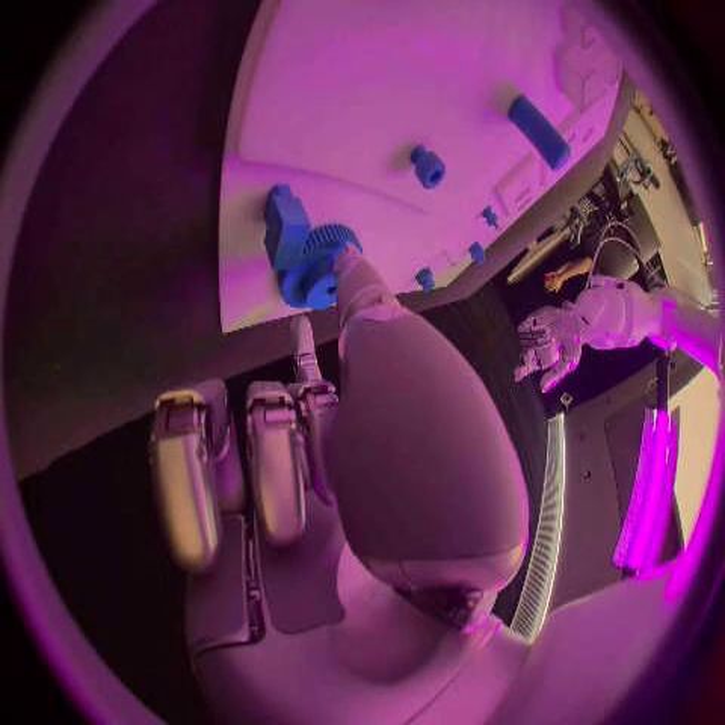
**Question:** What's the depth to the point at [414, 269] in centimetres? Use a full sentence.
**Answer:** The point at [414, 269] has a depth from the camera of 24 cm.

**Question:** What's the distance from my viewpoint to the blue gear seen at [313, 266] in centimetres? Use a full sentence.
**Answer:** The blue gear seen at [313, 266] sits 12 cm from the camera.

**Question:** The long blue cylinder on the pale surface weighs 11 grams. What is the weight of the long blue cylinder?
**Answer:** 11 grams

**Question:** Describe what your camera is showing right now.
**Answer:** A robotic hand reaches toward blue plastic parts on a pale, purple-tinted surface, with another robotic hand off to the right.

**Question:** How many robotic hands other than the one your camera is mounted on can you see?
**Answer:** One

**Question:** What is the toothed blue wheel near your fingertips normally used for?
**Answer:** A gear is used to pass turning motion from one part of a machine to another.

